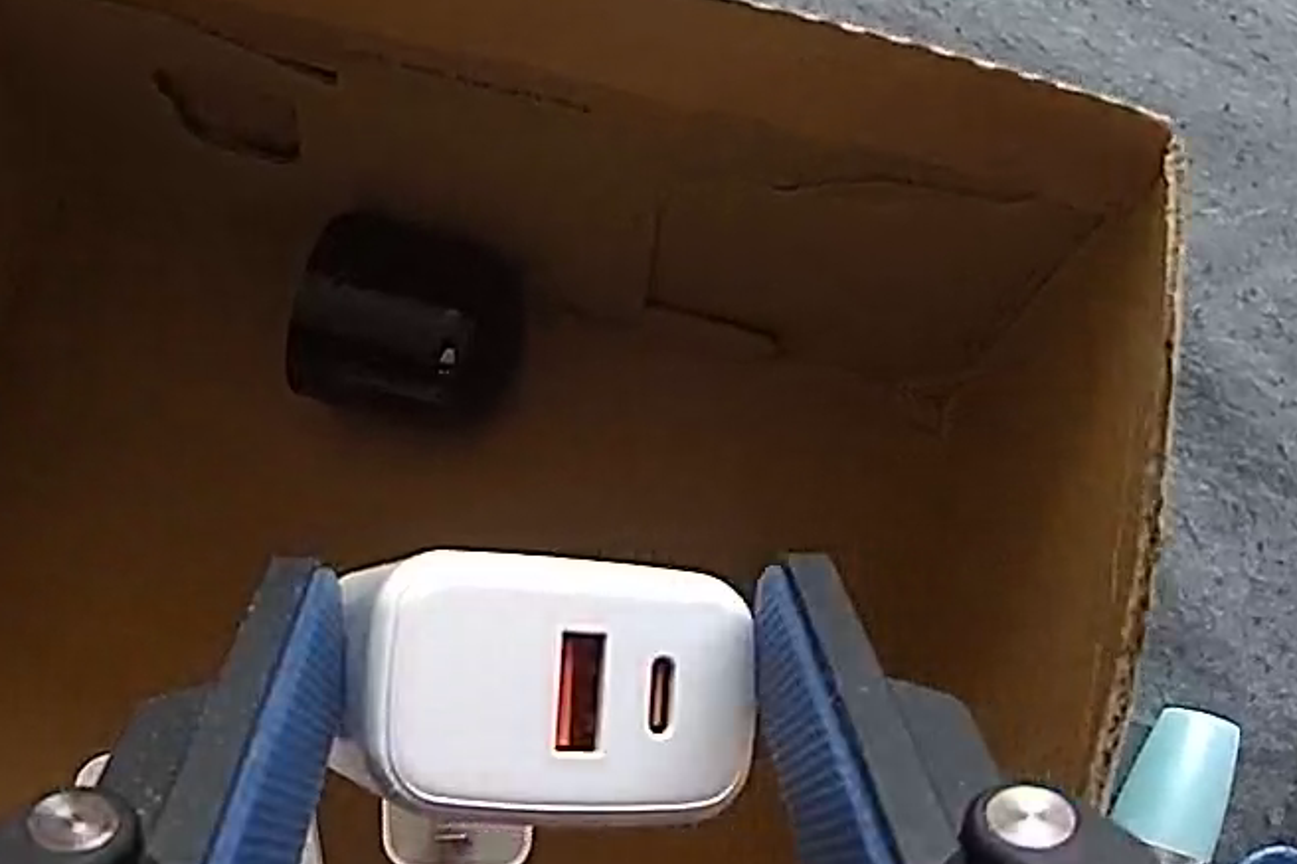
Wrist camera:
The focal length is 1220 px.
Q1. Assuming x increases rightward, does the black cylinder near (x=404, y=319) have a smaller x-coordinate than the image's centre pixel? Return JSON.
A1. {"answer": "yes"}

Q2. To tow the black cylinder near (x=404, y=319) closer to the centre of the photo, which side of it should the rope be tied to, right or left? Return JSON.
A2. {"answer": "right"}

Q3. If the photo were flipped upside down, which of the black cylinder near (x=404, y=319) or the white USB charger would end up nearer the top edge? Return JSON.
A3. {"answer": "the white USB charger"}

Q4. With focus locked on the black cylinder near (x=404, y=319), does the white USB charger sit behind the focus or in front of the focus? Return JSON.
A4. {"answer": "in front of the focus"}

